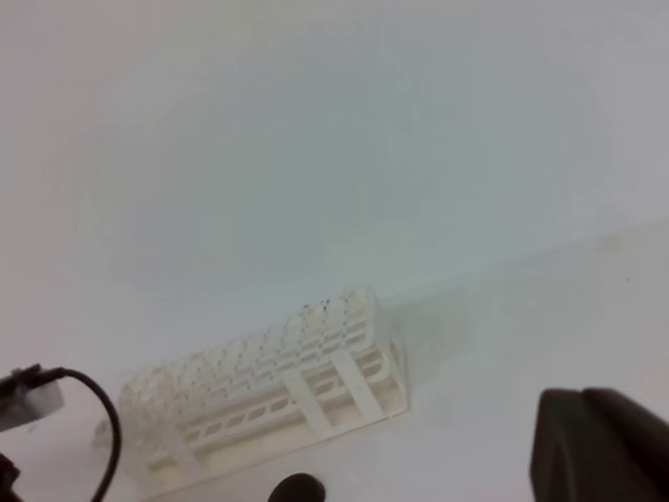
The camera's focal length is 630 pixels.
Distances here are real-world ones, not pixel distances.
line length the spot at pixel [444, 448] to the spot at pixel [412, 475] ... 2.9 centimeters
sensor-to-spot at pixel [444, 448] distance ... 42.4 centimeters
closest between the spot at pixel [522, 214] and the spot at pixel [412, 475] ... the spot at pixel [412, 475]
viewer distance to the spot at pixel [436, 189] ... 59.5 centimeters
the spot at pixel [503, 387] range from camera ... 45.1 centimeters
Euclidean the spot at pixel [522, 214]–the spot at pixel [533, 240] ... 2.6 centimeters
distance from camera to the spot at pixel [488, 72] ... 53.6 centimeters
